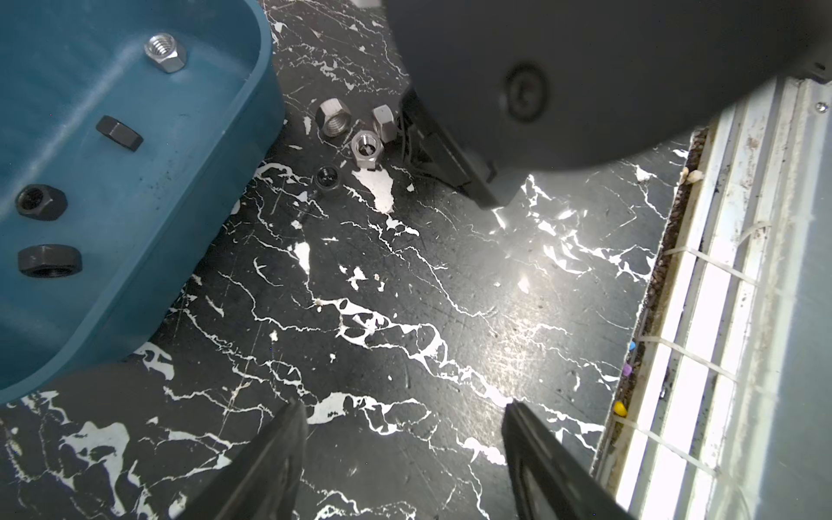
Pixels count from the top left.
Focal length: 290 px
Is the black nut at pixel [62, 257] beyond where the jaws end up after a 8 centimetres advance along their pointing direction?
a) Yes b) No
a)
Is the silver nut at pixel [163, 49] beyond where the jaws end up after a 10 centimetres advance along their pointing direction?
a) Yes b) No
a)
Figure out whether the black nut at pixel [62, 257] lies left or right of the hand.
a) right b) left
b)
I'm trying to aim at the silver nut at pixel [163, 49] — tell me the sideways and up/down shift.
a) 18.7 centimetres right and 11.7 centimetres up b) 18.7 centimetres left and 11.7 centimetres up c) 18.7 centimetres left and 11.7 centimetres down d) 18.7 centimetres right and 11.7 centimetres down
b)
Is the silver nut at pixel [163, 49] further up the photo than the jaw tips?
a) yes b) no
a)
